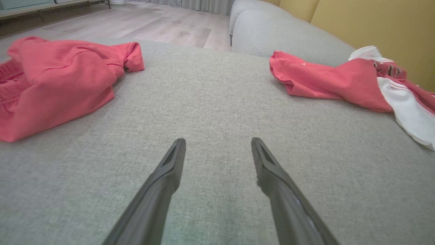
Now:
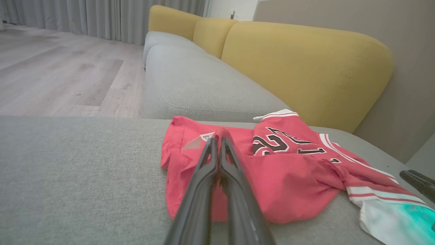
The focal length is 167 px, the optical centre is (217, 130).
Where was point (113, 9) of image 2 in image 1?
out of view
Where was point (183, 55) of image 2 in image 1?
[273, 17]
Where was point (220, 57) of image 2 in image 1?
[309, 21]
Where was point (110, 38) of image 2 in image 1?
[199, 9]
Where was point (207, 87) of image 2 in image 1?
[297, 42]
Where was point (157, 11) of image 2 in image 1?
out of view
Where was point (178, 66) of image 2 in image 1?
[269, 25]
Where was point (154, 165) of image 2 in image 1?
[267, 68]
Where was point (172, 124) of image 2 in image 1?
[273, 57]
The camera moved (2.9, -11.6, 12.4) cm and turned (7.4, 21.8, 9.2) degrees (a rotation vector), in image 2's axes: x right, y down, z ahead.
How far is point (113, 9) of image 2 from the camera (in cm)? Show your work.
Same point in image 1: out of view, so can't triangulate
Estimated depth ≈ 261.7 cm
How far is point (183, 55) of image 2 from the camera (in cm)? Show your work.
Same point in image 1: (273, 17)
Lens distortion: small
With the camera's turn undone = (273, 17) rotated by (-7.4, -21.8, -9.2) degrees = (191, 47)
Shift in x = 191 - 183 = 8 px, too small to triangulate
Estimated depth ≈ 92.9 cm
